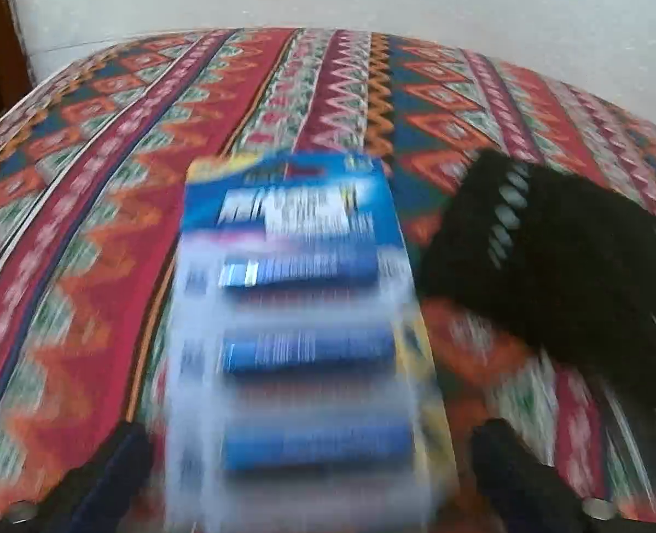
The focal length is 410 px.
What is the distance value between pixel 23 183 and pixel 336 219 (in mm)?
143

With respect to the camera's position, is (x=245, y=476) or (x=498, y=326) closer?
(x=245, y=476)

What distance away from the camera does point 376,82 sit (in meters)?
0.21

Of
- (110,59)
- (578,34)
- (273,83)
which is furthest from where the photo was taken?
(578,34)

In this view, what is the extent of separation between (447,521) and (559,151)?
0.19 metres

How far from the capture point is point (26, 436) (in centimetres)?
8.2

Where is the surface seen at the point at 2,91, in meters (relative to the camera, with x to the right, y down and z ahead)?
(-0.427, -0.248, 0.376)

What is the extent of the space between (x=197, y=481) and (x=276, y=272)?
0.06m

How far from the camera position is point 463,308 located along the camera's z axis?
0.12 metres

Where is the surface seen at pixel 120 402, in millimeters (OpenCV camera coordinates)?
(-55, 35, 93)

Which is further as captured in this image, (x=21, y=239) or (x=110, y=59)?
(x=110, y=59)

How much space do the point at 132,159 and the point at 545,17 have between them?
406 mm

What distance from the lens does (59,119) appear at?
18.0 cm

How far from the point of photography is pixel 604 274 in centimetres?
11.6

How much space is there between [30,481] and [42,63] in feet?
1.82

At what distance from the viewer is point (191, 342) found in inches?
4.16

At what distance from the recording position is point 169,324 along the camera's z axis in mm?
109

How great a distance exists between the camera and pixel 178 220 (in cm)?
13.4

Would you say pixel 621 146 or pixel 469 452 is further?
pixel 621 146

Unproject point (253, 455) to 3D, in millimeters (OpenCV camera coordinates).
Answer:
(-18, 45, 88)

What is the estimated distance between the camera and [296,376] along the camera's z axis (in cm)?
10.2

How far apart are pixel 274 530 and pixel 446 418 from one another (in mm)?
52

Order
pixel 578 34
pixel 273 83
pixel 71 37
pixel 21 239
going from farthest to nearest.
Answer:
1. pixel 71 37
2. pixel 578 34
3. pixel 273 83
4. pixel 21 239
